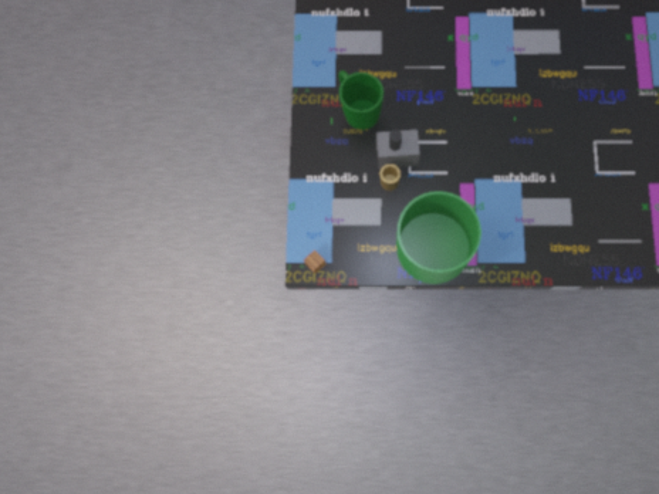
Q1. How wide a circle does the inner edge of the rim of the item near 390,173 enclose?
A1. 3 centimetres

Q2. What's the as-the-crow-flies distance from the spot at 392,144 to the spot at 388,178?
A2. 7 centimetres

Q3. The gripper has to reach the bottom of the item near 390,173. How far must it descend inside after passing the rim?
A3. 3 centimetres

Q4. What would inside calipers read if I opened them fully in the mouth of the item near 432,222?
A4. 12 centimetres

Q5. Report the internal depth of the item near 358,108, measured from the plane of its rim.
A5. 7 centimetres

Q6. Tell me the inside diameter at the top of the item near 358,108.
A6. 7 centimetres

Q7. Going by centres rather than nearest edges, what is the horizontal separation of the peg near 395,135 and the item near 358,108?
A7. 10 centimetres

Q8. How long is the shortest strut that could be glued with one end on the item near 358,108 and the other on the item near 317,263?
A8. 23 centimetres

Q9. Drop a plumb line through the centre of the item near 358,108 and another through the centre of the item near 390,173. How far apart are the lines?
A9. 14 centimetres

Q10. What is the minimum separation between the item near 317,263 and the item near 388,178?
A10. 16 centimetres

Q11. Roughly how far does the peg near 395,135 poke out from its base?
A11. 3 centimetres

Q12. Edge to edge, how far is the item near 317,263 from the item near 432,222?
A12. 12 centimetres

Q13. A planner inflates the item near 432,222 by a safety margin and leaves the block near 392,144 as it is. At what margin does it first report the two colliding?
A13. 9 centimetres

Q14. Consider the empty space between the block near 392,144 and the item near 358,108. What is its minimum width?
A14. 3 centimetres

